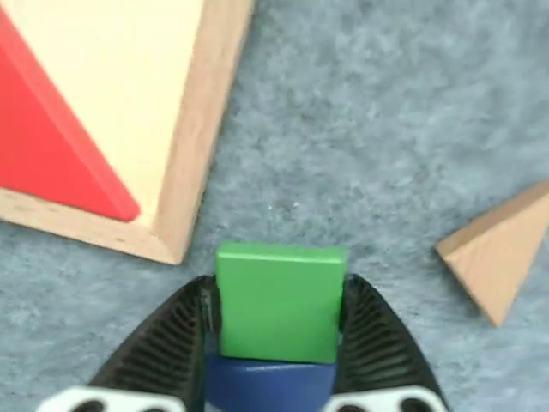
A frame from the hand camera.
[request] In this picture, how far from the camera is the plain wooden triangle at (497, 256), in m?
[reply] That's 0.103 m.
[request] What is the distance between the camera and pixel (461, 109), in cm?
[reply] Somewhere near 9.5 cm.
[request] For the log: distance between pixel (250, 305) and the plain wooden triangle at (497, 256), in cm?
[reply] Just about 6.8 cm.
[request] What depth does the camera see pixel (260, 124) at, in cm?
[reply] About 9.7 cm.
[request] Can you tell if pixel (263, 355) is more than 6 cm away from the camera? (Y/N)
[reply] Y
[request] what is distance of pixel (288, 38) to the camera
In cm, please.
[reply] Looks like 8.9 cm.
